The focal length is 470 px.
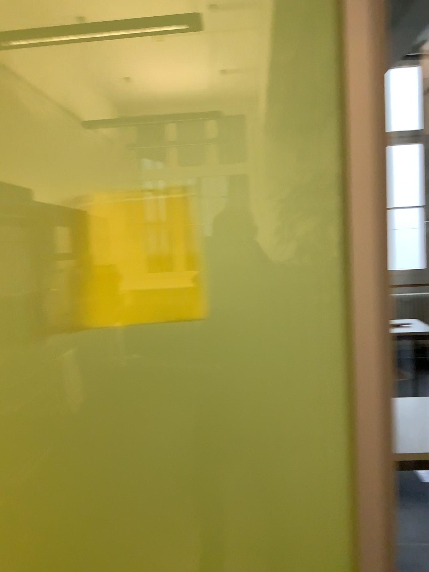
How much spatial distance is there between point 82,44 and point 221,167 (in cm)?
30

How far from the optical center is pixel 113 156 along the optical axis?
0.79 metres

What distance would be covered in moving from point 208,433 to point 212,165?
0.45m

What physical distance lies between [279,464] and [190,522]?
0.63 feet

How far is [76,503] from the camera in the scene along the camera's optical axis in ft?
2.77

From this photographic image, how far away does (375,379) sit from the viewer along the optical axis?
29.8 inches

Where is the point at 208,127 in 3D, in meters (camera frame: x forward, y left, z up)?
(0.77, 0.01, 0.25)

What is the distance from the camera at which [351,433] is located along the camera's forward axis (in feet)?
2.60

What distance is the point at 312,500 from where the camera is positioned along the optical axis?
2.65ft

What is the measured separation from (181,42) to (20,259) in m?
0.45

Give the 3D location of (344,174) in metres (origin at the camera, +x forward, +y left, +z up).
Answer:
(0.76, -0.21, 0.17)

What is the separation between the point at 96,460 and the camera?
0.84 meters

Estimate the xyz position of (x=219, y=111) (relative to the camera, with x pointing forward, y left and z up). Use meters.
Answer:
(0.77, -0.01, 0.27)

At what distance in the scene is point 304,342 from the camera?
79 centimetres

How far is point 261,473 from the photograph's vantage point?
0.81m

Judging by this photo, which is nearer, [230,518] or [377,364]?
[377,364]

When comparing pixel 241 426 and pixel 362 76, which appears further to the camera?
pixel 241 426

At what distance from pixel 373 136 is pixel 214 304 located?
1.20ft

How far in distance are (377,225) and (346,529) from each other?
0.52 metres

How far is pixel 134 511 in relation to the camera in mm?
840

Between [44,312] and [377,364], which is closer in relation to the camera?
[377,364]
